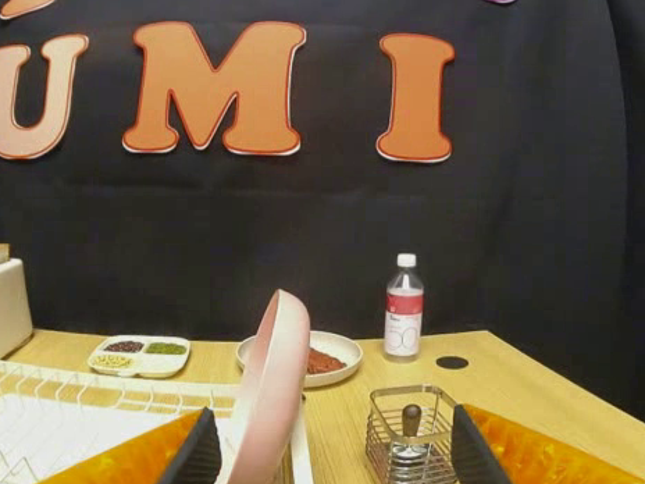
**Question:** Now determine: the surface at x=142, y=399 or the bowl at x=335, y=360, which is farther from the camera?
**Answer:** the bowl at x=335, y=360

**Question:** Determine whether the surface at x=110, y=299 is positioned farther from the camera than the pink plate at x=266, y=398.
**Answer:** yes

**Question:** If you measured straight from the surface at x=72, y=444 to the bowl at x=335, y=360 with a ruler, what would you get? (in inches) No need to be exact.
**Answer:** about 16 in

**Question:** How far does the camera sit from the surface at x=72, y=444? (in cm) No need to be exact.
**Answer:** about 37 cm

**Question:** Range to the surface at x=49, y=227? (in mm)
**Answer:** about 798 mm

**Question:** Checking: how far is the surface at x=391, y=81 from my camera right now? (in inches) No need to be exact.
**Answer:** about 33 in

